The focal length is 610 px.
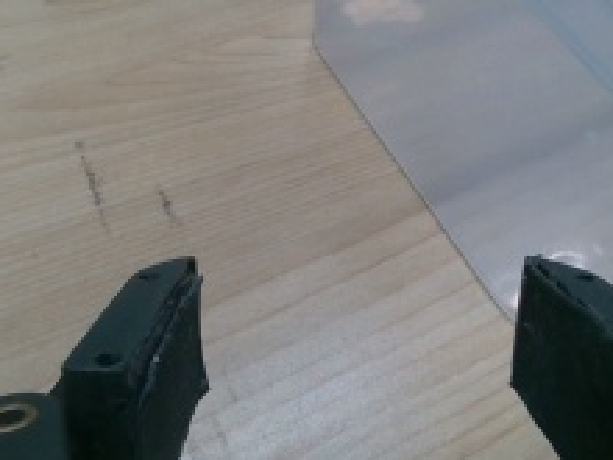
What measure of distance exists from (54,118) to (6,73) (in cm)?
3.2

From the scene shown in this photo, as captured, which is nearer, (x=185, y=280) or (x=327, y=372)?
(x=185, y=280)

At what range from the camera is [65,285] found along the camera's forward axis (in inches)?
7.34

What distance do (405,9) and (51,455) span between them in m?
0.169

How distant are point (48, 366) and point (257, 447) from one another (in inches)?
2.57

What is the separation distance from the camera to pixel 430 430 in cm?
16.8

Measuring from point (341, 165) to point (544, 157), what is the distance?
75 millimetres

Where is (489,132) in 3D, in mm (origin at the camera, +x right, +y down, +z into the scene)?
(64, -34, 216)

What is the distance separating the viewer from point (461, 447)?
0.545ft

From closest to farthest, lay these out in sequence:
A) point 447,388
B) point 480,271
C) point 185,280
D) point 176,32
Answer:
1. point 185,280
2. point 447,388
3. point 480,271
4. point 176,32

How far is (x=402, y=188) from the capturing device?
0.701 feet

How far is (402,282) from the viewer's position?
194mm

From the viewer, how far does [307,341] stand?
18.1cm

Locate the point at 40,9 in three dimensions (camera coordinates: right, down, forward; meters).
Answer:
(-0.110, -0.091, 0.253)

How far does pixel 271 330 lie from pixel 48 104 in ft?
0.403

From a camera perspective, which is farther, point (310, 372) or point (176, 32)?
point (176, 32)

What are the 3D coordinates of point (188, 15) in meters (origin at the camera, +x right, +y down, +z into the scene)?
(-0.049, -0.089, 0.256)

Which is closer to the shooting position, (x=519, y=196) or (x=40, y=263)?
(x=40, y=263)

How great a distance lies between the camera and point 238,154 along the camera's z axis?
218mm

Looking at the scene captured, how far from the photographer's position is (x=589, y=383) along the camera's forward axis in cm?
8.0

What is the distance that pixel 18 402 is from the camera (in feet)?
0.224

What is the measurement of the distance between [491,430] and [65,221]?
14.8 centimetres

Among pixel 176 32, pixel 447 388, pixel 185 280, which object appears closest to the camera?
pixel 185 280
